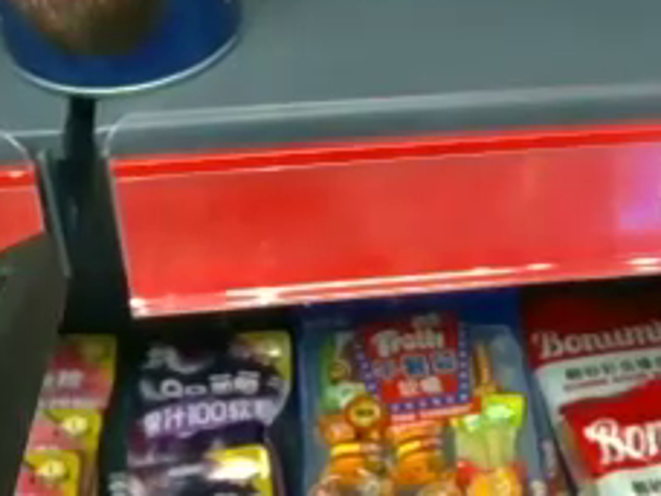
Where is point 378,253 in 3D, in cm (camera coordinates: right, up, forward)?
(1.2, -0.2, 24.2)

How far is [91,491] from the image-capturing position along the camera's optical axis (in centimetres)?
61.4

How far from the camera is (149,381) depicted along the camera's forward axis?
2.213 ft

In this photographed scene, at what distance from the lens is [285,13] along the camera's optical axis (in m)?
0.275

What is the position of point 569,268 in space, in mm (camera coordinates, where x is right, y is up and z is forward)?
(62, -6, 247)

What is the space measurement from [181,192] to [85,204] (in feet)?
0.100

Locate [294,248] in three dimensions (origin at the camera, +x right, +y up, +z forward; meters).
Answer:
(-0.009, -0.001, 0.240)

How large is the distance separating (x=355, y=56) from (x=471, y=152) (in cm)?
4.4

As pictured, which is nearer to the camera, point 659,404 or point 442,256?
point 442,256

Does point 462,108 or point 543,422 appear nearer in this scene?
point 462,108

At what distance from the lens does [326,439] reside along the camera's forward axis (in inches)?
24.12

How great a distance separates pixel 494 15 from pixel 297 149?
7.6 centimetres

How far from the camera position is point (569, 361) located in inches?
26.26

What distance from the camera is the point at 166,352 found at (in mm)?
686

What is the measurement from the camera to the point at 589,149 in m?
0.236

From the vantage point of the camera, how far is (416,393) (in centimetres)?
63.2

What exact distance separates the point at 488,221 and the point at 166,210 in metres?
0.080

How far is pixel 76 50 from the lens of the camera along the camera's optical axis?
242mm

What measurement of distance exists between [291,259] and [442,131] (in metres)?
0.050

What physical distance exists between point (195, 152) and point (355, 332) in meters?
0.441
